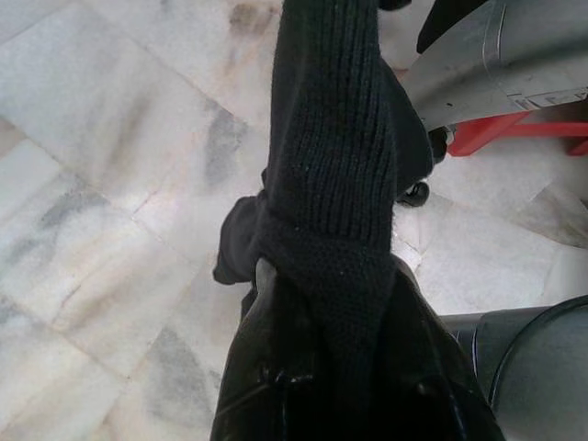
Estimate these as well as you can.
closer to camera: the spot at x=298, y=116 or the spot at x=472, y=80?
The spot at x=298, y=116.
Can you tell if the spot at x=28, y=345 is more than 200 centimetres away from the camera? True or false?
False.
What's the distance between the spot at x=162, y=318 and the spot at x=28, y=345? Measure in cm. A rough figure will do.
28 centimetres.
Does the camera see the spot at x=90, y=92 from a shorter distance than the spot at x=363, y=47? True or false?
False.
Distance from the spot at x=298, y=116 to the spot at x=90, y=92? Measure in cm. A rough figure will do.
94 centimetres.
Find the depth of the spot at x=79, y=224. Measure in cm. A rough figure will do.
80 centimetres.
